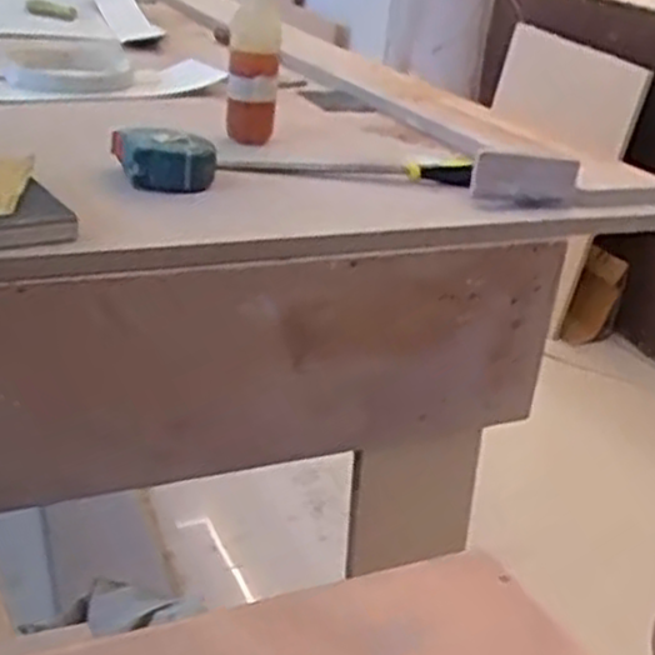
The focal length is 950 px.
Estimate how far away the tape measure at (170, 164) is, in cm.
91.6
